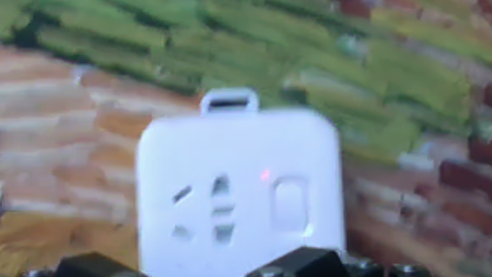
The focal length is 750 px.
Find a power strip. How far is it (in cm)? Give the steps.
Location: (237, 164)
Edge pixels: (136, 190), (340, 182)
Span in the image = sqrt((340 - 136)^2 + (190 - 182)^2) = 204 px
Real span: about 7.3 cm
Distance = focal length * real span / span in the image = 750 * 7.3 / 204 = 26.8 cm
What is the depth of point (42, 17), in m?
0.29
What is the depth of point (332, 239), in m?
0.27
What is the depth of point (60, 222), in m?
0.29
